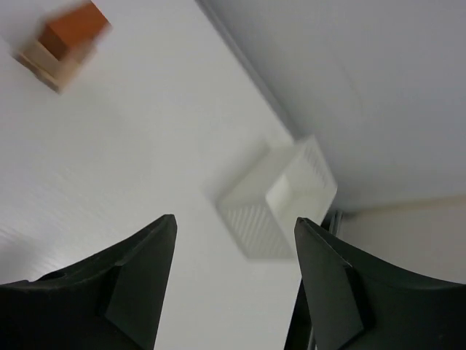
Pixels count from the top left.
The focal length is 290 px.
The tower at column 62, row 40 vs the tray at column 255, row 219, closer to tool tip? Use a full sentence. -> Of the tower at column 62, row 40 and the tray at column 255, row 219, the one with less distance to the fingertips is the tower.
